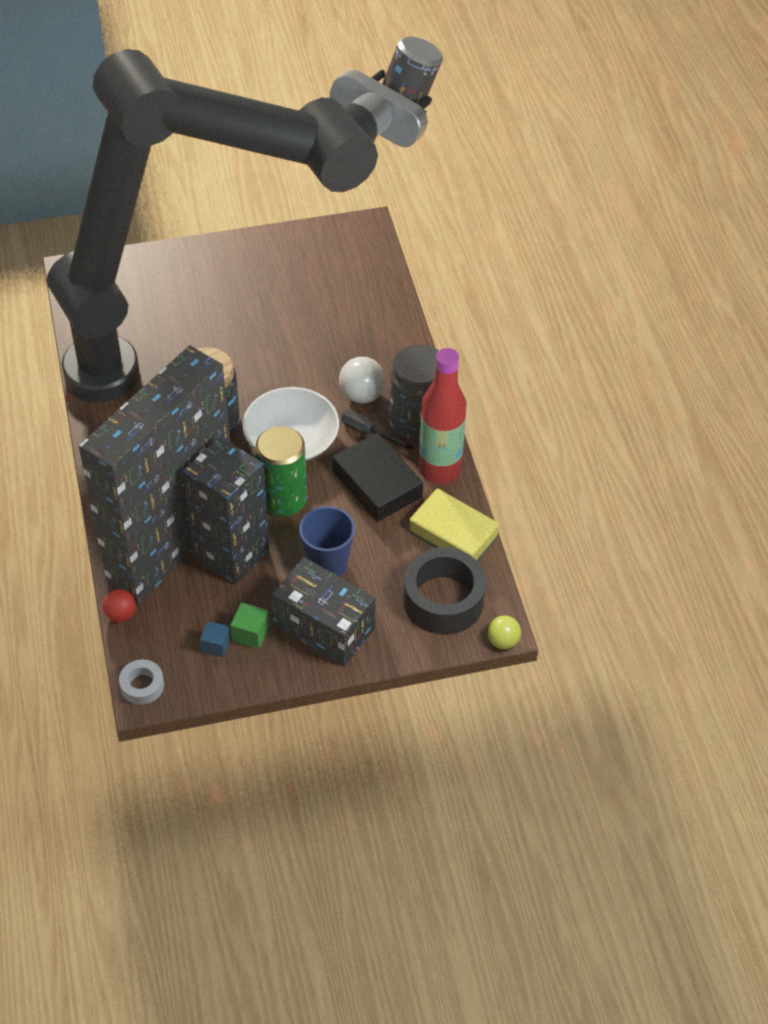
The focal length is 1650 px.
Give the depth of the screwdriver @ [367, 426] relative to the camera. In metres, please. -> From the lens, the screwdriver @ [367, 426] is about 2.34m away.
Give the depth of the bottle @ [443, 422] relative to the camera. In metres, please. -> From the lens, the bottle @ [443, 422] is about 2.20m away.
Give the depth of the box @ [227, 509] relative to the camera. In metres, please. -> From the lens, the box @ [227, 509] is about 2.07m away.
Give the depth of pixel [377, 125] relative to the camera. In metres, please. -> From the lens, pixel [377, 125] is about 2.17m away.
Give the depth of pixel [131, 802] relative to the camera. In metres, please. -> From the lens, pixel [131, 802] is about 2.69m away.
